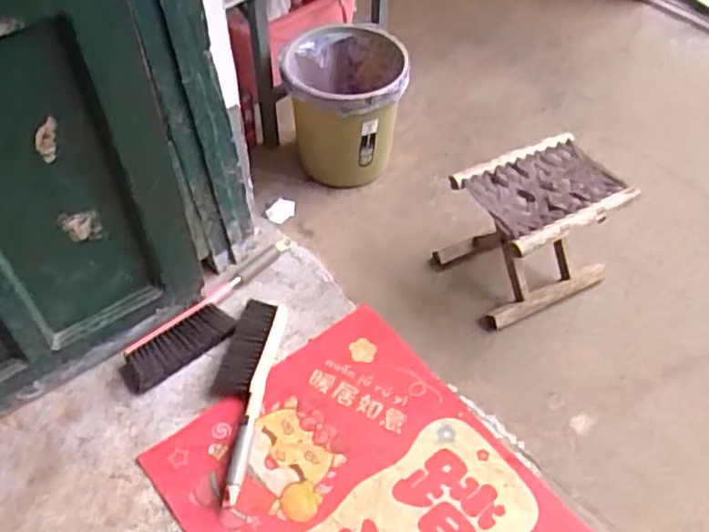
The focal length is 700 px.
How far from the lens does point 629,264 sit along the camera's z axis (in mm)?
1423

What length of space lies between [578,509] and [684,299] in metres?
0.524

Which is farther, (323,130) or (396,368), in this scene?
(323,130)

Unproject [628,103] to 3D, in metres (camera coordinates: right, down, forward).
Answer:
(0.687, -0.408, 1.762)

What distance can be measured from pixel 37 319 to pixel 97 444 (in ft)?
0.791

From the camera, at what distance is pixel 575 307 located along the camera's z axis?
4.503ft

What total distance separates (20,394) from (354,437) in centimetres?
58.4

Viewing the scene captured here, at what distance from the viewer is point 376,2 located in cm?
169.7

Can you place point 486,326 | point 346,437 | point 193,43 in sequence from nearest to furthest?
point 193,43 → point 346,437 → point 486,326

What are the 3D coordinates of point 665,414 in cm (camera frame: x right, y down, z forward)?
(54.8, 26.2, 123.6)

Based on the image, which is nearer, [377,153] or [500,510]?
[500,510]

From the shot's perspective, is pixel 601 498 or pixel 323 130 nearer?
pixel 601 498

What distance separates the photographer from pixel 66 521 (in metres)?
1.117

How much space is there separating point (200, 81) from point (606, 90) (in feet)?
3.812

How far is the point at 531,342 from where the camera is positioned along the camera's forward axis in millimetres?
1320

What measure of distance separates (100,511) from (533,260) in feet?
2.957

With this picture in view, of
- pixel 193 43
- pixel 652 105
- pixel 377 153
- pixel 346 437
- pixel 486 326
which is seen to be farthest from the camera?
pixel 652 105

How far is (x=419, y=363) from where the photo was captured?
128.7cm

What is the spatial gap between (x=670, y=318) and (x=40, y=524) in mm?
1186

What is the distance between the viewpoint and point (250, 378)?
1.267 meters

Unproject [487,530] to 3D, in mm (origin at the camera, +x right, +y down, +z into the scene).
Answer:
(209, 417, 1105)

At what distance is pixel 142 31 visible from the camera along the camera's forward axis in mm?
981

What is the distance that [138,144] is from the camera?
1094mm
